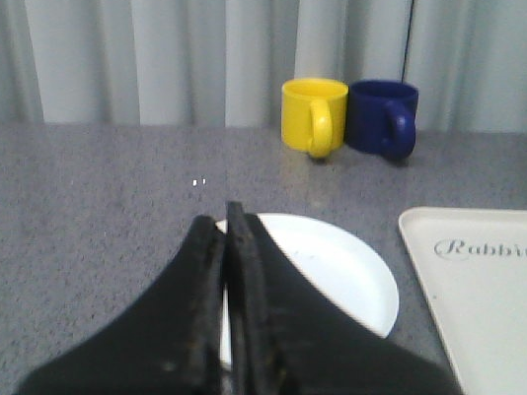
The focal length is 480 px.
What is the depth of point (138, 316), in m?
0.074
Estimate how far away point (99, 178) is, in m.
0.604
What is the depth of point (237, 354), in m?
0.101
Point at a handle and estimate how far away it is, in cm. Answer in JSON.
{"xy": [320, 141], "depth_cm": 59.8}
